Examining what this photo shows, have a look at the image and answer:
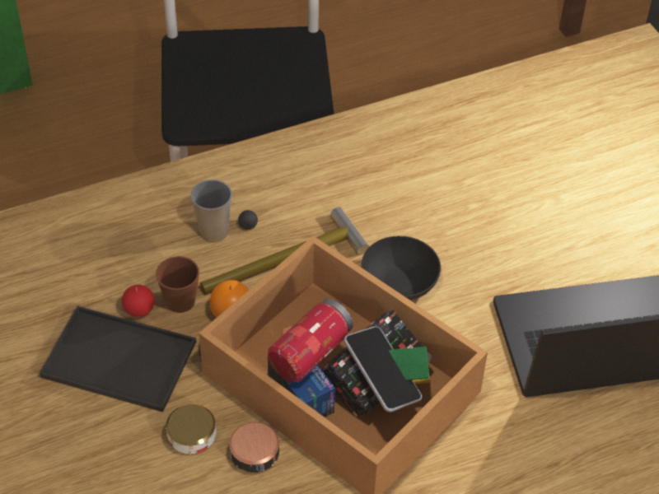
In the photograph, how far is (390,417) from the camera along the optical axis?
241.7cm

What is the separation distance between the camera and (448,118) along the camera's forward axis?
2917mm

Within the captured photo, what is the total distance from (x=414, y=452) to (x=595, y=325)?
14.70 inches

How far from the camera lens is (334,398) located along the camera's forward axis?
2.443m

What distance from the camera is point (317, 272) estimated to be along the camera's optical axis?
2579 millimetres

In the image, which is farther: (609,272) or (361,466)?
(609,272)

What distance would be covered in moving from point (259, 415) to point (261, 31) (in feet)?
5.160

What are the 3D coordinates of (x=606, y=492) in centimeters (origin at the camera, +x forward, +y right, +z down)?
(233.0, 46.9, 41.6)

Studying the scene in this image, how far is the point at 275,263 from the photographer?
2624mm

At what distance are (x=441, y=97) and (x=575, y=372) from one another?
79.6 cm

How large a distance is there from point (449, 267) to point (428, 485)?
1.590 ft

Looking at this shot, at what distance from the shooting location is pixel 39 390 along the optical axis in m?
2.445

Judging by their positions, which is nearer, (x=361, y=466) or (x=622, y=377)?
(x=361, y=466)

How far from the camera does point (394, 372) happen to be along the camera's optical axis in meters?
2.355

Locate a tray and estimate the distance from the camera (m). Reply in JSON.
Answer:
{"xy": [119, 358], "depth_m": 2.490}

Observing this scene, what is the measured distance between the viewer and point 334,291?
2.577m

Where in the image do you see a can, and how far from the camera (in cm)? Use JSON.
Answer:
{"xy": [254, 447], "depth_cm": 233.5}

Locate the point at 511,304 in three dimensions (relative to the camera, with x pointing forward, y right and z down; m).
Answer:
(2.577, 0.342, 0.107)
